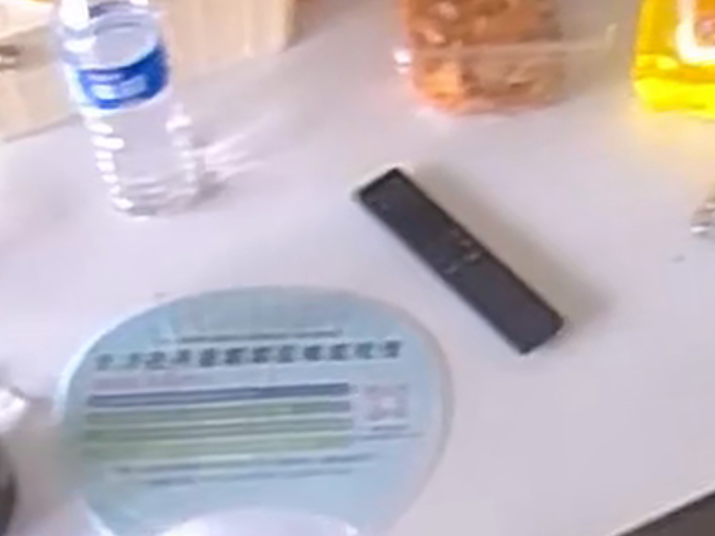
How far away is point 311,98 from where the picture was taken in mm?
1024

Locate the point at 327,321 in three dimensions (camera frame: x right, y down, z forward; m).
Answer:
(-0.019, 0.033, 0.919)

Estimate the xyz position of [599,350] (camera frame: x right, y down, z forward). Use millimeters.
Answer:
(146, 50, 876)

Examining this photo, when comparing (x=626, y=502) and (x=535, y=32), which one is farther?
(x=535, y=32)

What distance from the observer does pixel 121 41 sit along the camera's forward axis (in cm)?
86.2

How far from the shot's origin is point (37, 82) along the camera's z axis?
0.987 meters

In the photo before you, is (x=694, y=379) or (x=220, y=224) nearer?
(x=694, y=379)

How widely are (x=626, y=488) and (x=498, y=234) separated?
0.193 meters

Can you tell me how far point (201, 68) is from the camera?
3.403 feet

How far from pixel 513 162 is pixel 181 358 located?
259 mm

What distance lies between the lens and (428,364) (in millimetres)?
895

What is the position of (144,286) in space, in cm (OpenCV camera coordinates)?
(-13.4, 1.1, 94.1)

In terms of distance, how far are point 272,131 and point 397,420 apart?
0.242 meters

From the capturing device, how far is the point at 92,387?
898 mm

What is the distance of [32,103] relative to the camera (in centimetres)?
100.5

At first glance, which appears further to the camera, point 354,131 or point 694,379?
point 354,131

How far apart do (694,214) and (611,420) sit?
6.94 inches

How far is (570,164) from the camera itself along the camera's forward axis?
97.6 cm

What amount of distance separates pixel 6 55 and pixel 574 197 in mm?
378

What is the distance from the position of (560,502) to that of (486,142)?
0.278 metres

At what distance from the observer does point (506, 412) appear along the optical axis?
2.842ft
